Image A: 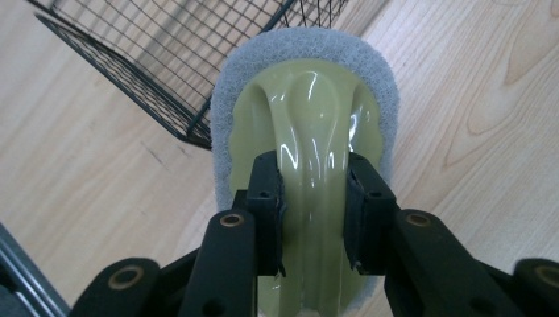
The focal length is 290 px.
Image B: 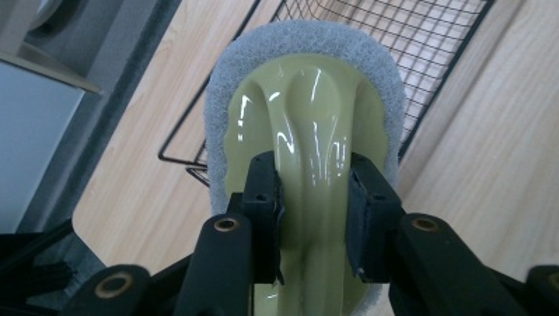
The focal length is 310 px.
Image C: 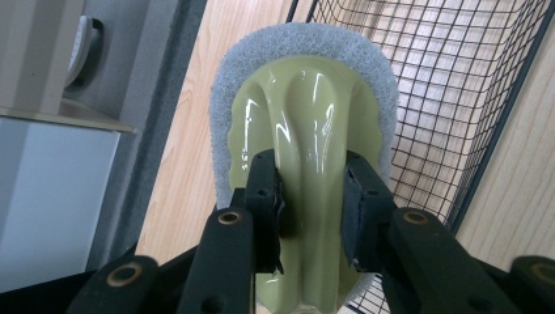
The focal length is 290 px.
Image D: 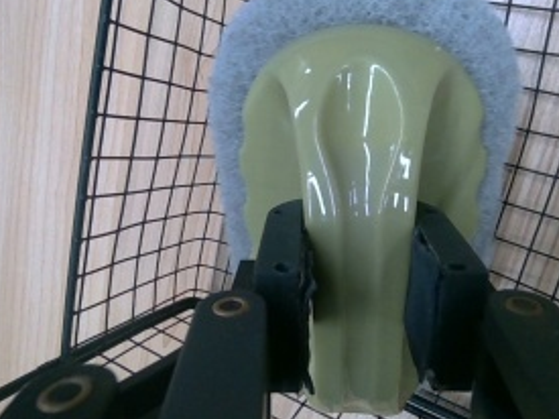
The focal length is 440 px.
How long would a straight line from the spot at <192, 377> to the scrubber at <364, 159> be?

5.1 centimeters

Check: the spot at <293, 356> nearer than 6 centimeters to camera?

No

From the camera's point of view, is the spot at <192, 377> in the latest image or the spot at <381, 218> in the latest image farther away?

The spot at <381, 218> in the latest image

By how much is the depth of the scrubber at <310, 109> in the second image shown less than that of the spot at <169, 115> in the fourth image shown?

12.9 centimeters

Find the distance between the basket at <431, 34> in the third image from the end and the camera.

28.1 centimeters

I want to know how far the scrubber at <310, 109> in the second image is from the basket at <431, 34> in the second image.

25.2 centimeters

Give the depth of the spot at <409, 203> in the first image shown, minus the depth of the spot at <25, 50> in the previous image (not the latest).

-80.2 centimeters

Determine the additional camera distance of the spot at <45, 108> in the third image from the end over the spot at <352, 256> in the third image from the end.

112.7 centimeters

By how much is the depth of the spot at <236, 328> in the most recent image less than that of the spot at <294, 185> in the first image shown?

2.1 centimeters

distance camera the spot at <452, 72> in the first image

20.9 centimeters

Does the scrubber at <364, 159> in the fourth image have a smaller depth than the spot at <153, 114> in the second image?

Yes

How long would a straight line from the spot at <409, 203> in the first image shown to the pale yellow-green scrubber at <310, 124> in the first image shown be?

14.6 centimeters

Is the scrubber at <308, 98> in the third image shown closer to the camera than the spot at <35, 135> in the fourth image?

Yes

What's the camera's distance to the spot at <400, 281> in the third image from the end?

7.2 centimeters

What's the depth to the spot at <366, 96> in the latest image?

8.6 centimeters

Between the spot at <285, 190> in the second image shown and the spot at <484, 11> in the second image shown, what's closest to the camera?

The spot at <285, 190> in the second image shown

